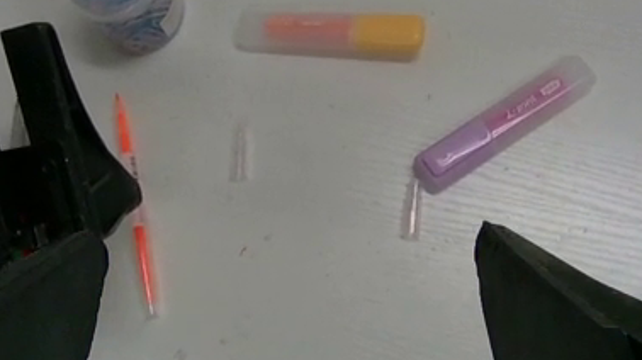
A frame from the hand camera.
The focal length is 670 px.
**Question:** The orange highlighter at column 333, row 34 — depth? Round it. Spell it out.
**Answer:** Forty-two centimetres.

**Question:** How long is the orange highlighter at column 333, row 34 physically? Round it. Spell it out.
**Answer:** Twelve centimetres.

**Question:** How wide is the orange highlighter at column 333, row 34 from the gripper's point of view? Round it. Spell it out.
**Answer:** Three centimetres.

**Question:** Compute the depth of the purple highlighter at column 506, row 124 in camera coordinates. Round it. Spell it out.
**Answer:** Thirty-nine centimetres.

